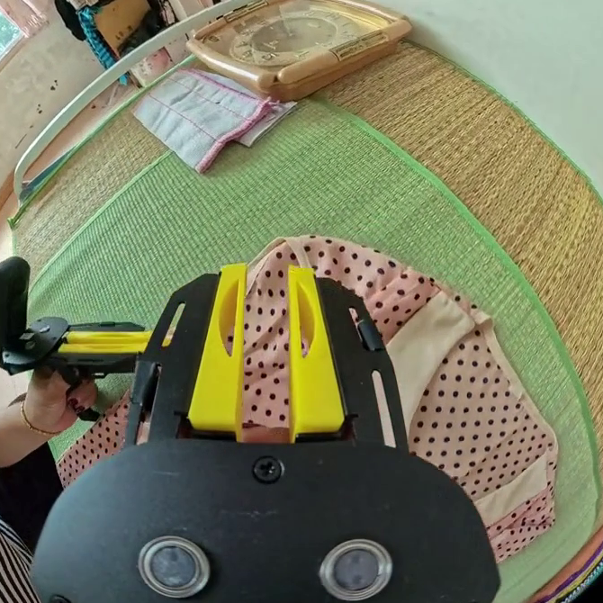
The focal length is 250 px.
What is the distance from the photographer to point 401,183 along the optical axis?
26.9cm

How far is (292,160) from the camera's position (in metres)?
0.294

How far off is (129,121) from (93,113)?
206.9 centimetres

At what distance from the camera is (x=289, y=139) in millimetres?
300

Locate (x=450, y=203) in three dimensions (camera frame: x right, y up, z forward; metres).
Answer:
(0.177, 0.108, 0.255)

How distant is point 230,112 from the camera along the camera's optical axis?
309 mm

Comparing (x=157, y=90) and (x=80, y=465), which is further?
(x=157, y=90)

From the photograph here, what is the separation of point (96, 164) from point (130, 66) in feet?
0.852

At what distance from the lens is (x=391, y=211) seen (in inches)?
10.42

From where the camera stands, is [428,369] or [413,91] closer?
[428,369]

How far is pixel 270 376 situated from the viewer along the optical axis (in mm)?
253

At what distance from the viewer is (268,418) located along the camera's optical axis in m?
0.247

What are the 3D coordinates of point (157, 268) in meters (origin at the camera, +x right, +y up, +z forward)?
(-0.187, 0.041, 0.293)

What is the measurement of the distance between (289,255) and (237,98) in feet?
0.954

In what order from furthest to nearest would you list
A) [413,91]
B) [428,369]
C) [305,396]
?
1. [413,91]
2. [428,369]
3. [305,396]

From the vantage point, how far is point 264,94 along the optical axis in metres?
0.285

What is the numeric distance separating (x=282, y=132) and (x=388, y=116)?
154 millimetres

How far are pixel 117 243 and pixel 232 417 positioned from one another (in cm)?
37.6

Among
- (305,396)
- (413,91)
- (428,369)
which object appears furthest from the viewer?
(413,91)

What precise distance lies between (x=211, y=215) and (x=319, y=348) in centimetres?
27.5

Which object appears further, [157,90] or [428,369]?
[157,90]

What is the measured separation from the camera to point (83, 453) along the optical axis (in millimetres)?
240

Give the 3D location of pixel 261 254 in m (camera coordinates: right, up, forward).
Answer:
(-0.044, 0.053, 0.274)
